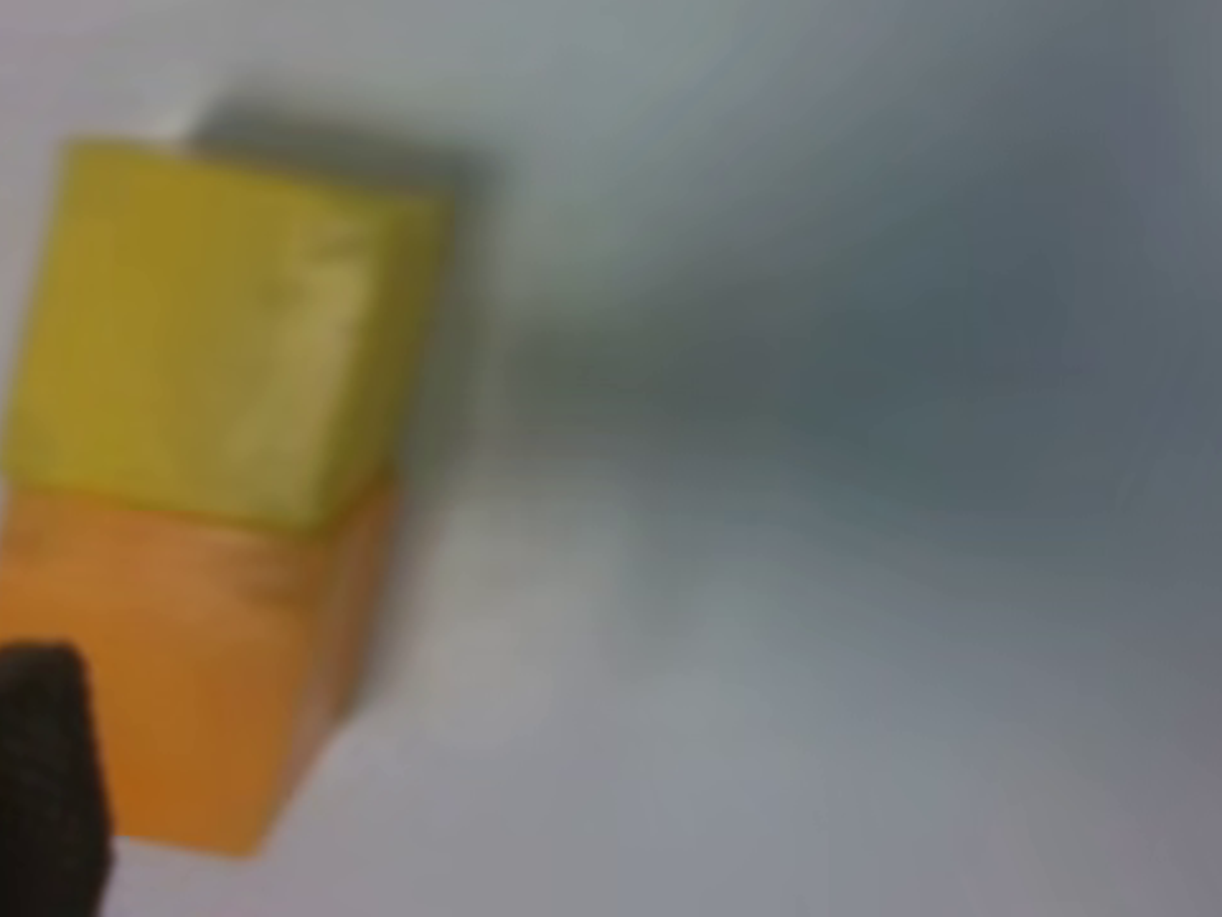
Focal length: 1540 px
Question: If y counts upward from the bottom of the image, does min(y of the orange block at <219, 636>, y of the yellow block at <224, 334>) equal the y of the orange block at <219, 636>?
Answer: yes

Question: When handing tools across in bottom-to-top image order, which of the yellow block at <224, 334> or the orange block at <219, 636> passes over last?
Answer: the yellow block

